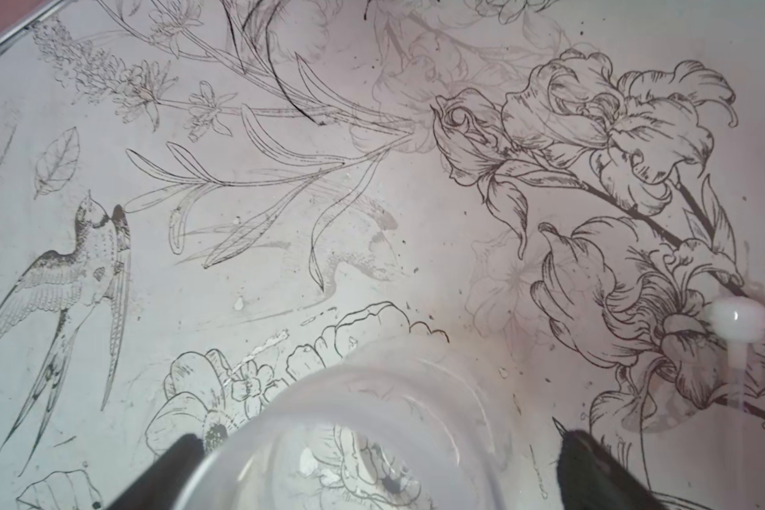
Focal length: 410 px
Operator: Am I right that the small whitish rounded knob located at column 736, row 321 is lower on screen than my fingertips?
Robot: no
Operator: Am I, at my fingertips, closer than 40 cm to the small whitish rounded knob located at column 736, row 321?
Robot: yes
